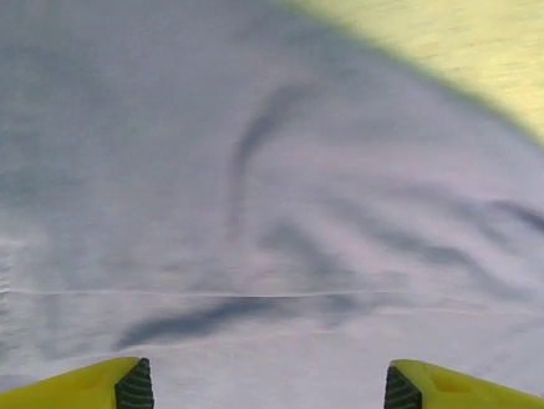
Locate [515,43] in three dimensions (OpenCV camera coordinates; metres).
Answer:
(0.119, -0.079, 0.238)

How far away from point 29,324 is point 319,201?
114mm

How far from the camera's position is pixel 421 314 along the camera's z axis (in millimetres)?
246

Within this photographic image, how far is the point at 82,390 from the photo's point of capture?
7.5cm

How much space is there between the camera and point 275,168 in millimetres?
183

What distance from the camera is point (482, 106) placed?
235 mm

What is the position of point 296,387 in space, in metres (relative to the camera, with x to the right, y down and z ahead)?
(0.011, 0.080, 0.214)

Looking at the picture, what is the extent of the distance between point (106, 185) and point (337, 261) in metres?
0.103

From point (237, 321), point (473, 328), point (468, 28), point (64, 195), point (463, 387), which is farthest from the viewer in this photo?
point (473, 328)

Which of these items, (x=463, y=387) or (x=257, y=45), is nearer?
(x=463, y=387)

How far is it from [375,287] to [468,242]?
0.063 m

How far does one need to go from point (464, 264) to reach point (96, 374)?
21.7cm

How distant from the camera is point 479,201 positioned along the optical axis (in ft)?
0.818

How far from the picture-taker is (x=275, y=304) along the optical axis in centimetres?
19.8

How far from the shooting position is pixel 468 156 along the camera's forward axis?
0.778ft

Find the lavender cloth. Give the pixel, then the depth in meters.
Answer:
[235, 193], 0.178 meters

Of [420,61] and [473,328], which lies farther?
[473,328]

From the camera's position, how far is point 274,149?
181mm
